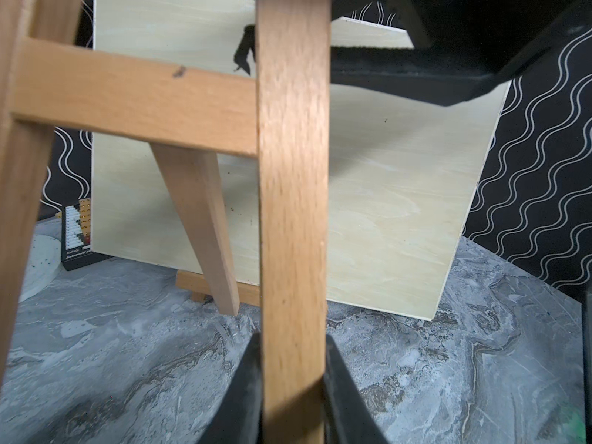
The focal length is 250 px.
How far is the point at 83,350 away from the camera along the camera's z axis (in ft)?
0.937

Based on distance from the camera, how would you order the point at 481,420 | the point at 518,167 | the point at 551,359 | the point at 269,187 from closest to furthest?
the point at 269,187, the point at 481,420, the point at 551,359, the point at 518,167

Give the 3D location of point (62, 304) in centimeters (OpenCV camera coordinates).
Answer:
(-29.4, 9.6, 31.8)

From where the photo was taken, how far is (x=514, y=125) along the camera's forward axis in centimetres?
46.5

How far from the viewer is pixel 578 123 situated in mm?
409

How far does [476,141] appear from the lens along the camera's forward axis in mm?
264

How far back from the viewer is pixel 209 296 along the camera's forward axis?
0.357 meters

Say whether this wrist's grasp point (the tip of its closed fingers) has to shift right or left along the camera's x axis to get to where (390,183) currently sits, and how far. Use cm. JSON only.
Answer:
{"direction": "right", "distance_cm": 10.7}

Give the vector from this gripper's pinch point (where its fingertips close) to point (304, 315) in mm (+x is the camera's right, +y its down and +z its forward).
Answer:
(2, -22, -28)

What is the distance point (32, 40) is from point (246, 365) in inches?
4.14

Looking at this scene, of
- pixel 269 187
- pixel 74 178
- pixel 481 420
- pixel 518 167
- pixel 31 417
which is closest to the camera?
pixel 269 187

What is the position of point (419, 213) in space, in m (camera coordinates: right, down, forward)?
(0.143, -0.010, 0.288)

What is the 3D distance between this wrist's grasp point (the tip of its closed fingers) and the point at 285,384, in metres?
0.028

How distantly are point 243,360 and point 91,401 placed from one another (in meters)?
0.284

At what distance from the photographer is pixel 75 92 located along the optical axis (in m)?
0.069

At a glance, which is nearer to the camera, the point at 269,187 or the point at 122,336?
the point at 269,187

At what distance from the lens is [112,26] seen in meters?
0.253

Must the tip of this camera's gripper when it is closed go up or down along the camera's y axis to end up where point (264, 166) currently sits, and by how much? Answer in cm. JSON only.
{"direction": "up", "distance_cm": 6.0}

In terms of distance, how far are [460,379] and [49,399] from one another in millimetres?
457

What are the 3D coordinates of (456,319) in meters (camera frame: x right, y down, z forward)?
(0.249, 0.141, 0.393)

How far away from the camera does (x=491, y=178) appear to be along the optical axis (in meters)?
0.523

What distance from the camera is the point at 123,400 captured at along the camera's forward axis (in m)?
0.260

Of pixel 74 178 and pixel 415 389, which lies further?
pixel 74 178

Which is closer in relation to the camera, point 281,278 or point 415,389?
point 281,278

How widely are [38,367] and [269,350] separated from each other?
13.67 inches

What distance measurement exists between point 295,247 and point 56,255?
1.480 feet

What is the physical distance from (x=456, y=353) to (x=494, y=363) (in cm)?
5.3
